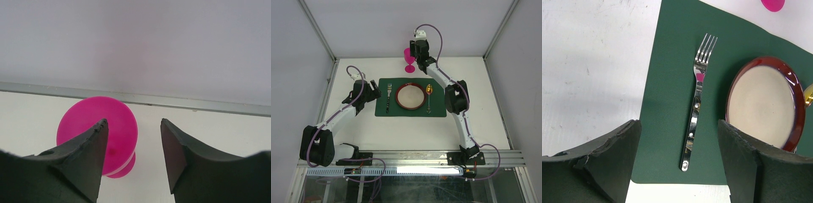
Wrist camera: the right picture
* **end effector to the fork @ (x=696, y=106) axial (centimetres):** 7.8
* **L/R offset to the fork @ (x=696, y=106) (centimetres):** right by 2.8
